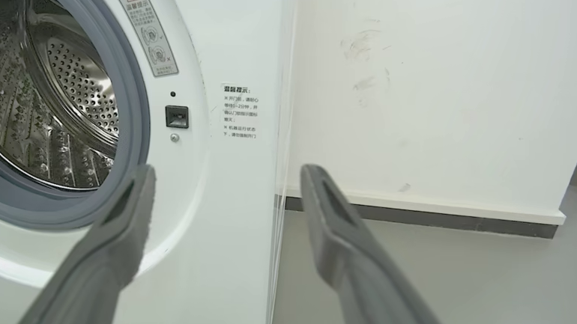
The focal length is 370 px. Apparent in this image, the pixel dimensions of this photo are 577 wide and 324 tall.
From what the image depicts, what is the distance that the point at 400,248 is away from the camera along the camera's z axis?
96.5 centimetres

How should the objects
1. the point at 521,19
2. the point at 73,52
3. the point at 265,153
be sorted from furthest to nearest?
1. the point at 521,19
2. the point at 73,52
3. the point at 265,153

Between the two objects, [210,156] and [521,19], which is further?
[521,19]

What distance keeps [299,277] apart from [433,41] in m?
0.60

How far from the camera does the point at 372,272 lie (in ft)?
0.27

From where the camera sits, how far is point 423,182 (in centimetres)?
100.8

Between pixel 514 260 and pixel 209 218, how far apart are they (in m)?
0.87

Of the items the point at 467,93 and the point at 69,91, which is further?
the point at 467,93

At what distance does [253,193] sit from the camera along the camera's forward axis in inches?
13.97

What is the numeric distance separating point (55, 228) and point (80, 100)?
45.3 cm

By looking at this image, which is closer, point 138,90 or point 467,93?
point 138,90

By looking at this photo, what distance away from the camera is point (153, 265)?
0.41 meters

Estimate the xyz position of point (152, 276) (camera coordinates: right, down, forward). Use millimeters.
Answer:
(-159, 135, 414)

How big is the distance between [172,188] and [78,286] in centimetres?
32.7

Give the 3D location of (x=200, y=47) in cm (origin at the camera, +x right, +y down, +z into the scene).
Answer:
(-7.2, -9.5, 29.6)

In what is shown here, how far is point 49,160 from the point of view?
669 mm

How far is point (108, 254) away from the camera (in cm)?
7.4

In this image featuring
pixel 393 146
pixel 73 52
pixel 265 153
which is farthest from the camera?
pixel 393 146

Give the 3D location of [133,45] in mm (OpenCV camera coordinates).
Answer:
(-141, -108, 317)

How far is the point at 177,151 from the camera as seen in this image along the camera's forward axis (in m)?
0.36

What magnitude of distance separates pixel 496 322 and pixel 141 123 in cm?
79.0

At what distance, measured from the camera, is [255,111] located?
0.32 meters

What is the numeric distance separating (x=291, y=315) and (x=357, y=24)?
0.64 m
